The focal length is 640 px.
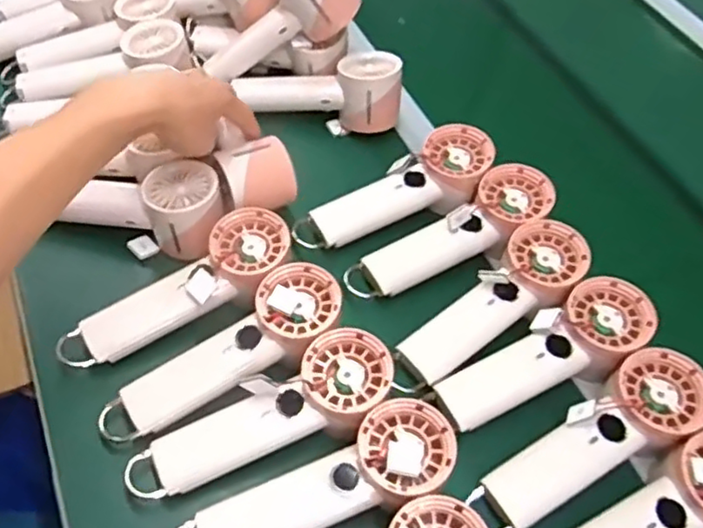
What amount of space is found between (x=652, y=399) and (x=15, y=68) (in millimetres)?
657

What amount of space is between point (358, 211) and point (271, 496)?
0.850 ft

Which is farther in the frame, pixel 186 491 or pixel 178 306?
pixel 178 306

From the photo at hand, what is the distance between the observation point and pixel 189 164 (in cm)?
53.7

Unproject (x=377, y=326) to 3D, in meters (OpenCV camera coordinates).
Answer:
(0.021, 0.053, 0.549)

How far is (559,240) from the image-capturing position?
545 mm

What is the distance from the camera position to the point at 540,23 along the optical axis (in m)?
1.125

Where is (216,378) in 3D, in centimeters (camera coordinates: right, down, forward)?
(-9.8, 8.3, 45.7)

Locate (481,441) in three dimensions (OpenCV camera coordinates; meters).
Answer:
(0.095, 0.132, 0.485)

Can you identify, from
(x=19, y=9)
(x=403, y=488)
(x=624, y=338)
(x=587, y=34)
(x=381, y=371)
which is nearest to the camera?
(x=403, y=488)

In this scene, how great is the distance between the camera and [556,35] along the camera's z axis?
1.111 meters

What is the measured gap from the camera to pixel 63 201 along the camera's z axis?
0.397 meters

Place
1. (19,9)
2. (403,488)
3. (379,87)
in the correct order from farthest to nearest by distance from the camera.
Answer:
(19,9) > (379,87) > (403,488)

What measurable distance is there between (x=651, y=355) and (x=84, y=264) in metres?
0.451

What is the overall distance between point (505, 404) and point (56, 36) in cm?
58.2

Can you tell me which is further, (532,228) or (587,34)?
(587,34)

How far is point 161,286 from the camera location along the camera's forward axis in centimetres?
49.6

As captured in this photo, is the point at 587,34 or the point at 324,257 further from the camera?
the point at 587,34

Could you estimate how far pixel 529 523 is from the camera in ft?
1.446

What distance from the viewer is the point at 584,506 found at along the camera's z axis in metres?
0.456

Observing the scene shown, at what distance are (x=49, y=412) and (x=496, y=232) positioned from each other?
15.21 inches

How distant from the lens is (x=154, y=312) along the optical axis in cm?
48.3

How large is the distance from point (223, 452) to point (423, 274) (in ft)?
0.758
